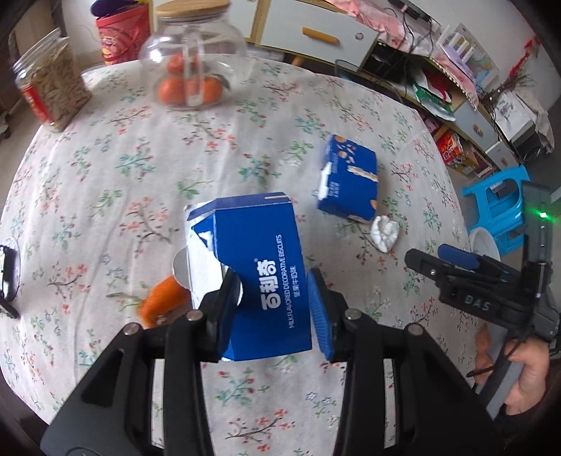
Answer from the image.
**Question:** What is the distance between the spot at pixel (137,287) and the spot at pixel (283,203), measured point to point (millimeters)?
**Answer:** about 135 mm

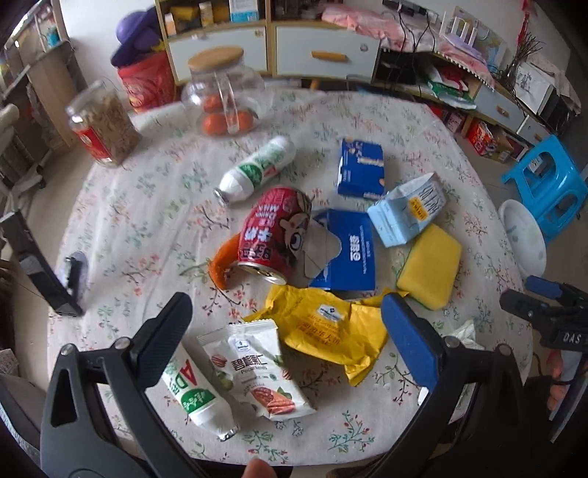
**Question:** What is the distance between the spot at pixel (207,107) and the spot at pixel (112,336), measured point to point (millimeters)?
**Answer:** about 320 mm

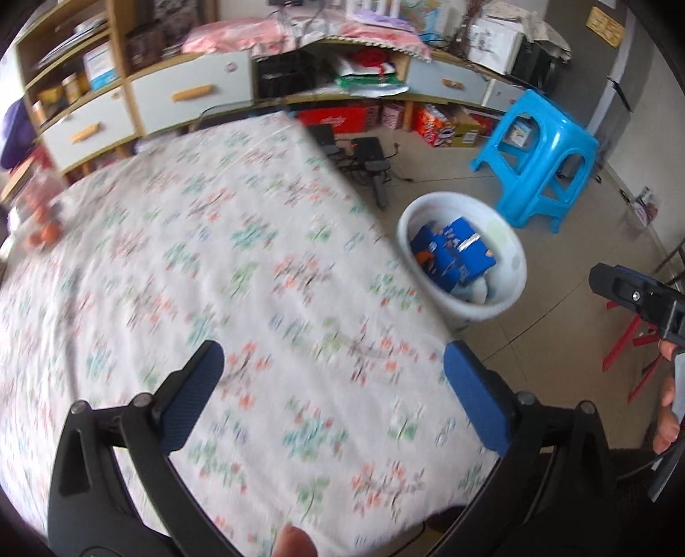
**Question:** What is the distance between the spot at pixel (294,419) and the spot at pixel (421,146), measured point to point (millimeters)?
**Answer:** about 1111 mm

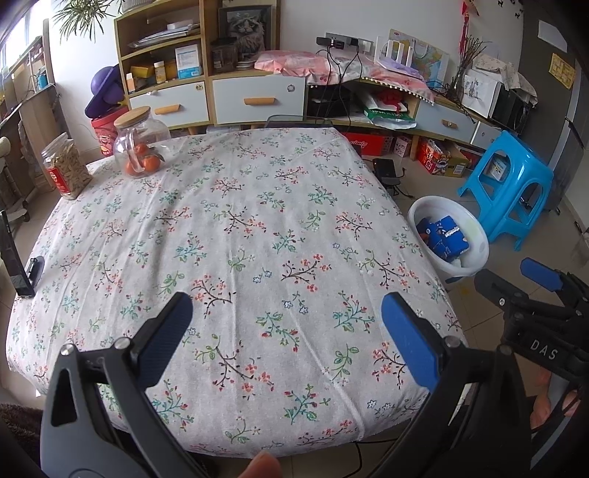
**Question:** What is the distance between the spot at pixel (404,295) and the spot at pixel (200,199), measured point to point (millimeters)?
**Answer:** about 334 mm

